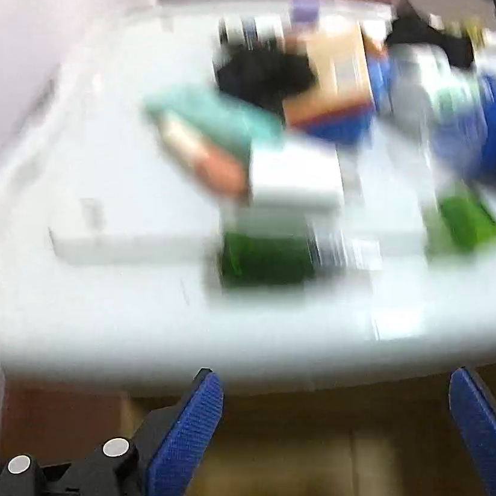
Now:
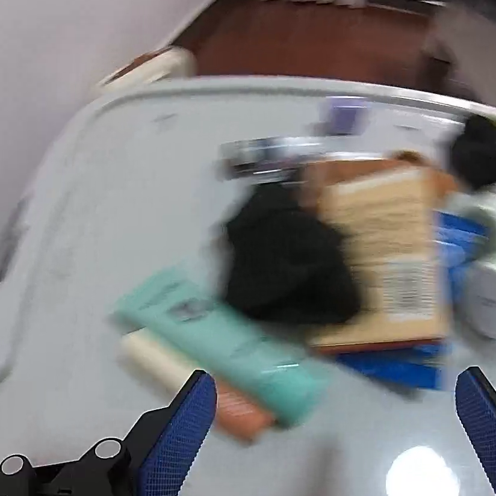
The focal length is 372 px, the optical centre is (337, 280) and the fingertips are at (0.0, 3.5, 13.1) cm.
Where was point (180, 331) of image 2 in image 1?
[192, 107]
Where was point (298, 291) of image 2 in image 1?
[272, 78]
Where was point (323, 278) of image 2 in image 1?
[288, 69]
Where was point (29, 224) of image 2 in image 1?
[66, 79]
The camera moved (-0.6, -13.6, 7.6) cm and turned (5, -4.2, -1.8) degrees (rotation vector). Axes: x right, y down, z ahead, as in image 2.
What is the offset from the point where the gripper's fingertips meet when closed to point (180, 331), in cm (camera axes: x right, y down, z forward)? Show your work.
In image 1: (192, 107)
Lens distortion: too large to triangulate
Depth by eye ≈ 17.9 cm
Right of the camera ≈ -8.1 cm
Down from the camera ≈ 2.7 cm
From the fingertips = (right, down, depth) - fingertips = (-8.1, 2.7, 17.9) - (0.0, 3.5, 13.1) = (-8.1, -0.8, 4.8) cm
Between the fingers? no
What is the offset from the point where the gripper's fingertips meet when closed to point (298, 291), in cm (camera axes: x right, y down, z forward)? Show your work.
In image 1: (272, 78)
Lens distortion: too large to triangulate
Depth by eye ≈ 18.6 cm
Right of the camera = (x - centre x) × depth / focal length = (298 - 337) × 18.6 / 372 = -2.0 cm
Down from the camera = (y - centre y) × depth / focal length = (291 - 280) × 18.6 / 372 = 0.6 cm
From the fingertips = (right, down, depth) - fingertips = (-2.0, 0.6, 18.6) - (0.0, 3.5, 13.1) = (-2.0, -2.9, 5.5) cm
Between the fingers? no
